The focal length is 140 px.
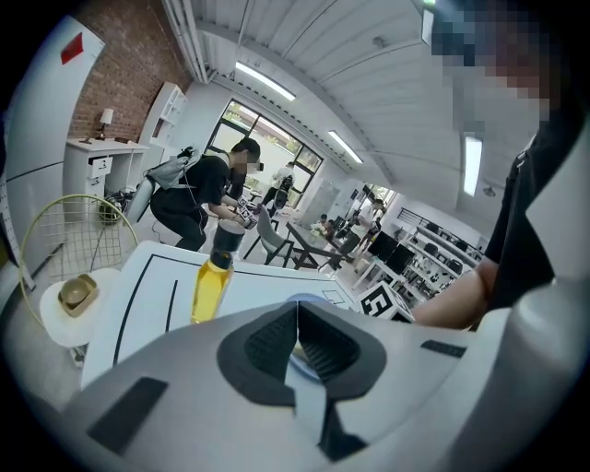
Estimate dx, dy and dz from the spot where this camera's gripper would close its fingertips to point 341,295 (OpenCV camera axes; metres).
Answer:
(0.192, 0.212, 0.460)

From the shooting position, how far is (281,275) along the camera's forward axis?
48.8cm

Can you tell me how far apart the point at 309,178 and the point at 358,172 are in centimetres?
178.2

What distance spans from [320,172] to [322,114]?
1973 millimetres

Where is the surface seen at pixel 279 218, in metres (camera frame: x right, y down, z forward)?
(-0.516, -0.546, 4.306)

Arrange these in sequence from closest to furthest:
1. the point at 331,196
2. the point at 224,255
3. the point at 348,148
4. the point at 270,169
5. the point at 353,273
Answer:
1. the point at 224,255
2. the point at 348,148
3. the point at 353,273
4. the point at 270,169
5. the point at 331,196

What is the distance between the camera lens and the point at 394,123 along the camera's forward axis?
5.476 feet

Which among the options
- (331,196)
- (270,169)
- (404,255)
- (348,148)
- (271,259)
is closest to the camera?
(271,259)

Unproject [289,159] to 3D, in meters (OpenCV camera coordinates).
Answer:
(-0.238, -2.471, 4.215)

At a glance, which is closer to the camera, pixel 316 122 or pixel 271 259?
pixel 271 259

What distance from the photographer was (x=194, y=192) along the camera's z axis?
2.504 ft

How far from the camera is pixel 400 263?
215.7 centimetres

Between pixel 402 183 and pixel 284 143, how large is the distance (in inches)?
150.20

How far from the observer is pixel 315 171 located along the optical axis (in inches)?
186.13

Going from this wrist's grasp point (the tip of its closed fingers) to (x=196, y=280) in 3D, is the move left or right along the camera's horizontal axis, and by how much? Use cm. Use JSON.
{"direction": "left", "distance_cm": 14.2}

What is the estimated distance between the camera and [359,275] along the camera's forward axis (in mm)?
3471

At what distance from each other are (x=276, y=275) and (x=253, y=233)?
222.3 centimetres

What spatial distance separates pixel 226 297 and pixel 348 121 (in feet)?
10.80

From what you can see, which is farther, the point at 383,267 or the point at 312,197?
the point at 312,197

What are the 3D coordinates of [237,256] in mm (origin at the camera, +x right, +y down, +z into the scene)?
(-778, 283, 1745)

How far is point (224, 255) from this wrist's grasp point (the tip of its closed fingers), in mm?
111

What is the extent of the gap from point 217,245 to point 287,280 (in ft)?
1.19

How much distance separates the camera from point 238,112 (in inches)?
117.00

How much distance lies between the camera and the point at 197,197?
781 mm

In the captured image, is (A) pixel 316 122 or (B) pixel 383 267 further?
(A) pixel 316 122

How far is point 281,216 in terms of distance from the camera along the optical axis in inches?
178.56

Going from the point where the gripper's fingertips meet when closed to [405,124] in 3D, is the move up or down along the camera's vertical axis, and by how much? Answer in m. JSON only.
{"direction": "up", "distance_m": 1.814}
